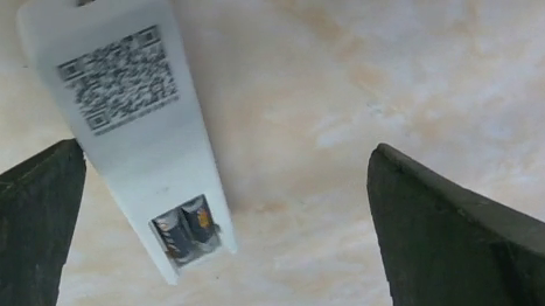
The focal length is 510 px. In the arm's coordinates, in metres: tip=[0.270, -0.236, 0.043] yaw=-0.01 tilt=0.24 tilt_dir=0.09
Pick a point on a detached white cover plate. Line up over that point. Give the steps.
Detached white cover plate: at (104, 49)
Spot straight below the gripper: (199, 83)
Error right in the picture ~ -0.026 m
Error up in the picture ~ 0.042 m
Picture right, in the arm's axes = (cos(yaw), sin(yaw)) = (cos(-0.01), sin(-0.01)) = (1.000, -0.010)
Picture up, in the arm's axes = (-sin(yaw), cos(yaw)) = (0.010, 1.000)
Move = error right * picture right + error up * picture up = -0.026 * (1.000, -0.010) + 0.042 * (0.010, 1.000) = (-0.026, 0.042) m
New position = tip + move = (0.270, -0.236) + (-0.026, 0.042) = (0.244, -0.194) m
Length of the move = sqrt((-0.026)**2 + 0.042**2) = 0.049 m
Lined up already (within 0.02 m)? 0.049 >= 0.02, so no
